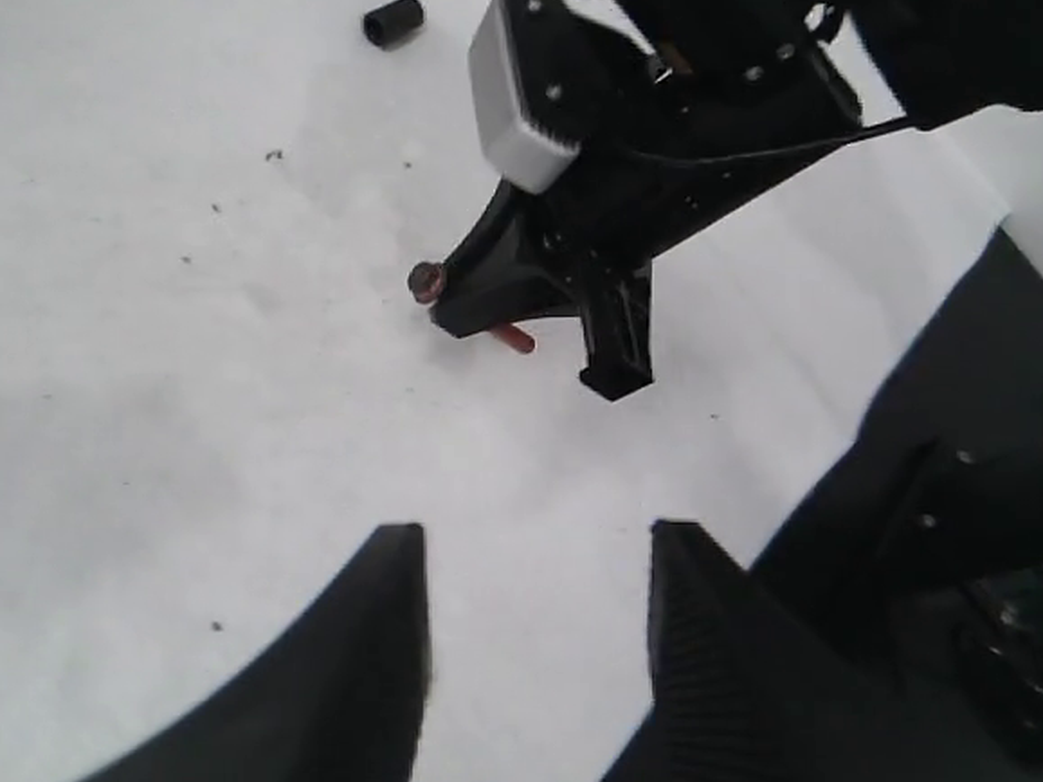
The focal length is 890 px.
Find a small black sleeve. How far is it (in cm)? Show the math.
Pixel: (393, 20)
Opposite edges: (385, 4), (404, 42)
Span in pixels = sqrt((404 - 385)^2 + (42 - 4)^2) = 42 px
Actual span: about 2.5 cm
Distance from the camera = focal length * actual span / span in pixels = 890 * 2.5 / 42 = 53.0 cm
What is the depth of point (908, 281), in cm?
65.8
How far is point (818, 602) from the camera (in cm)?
47.8
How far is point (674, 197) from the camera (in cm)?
29.1
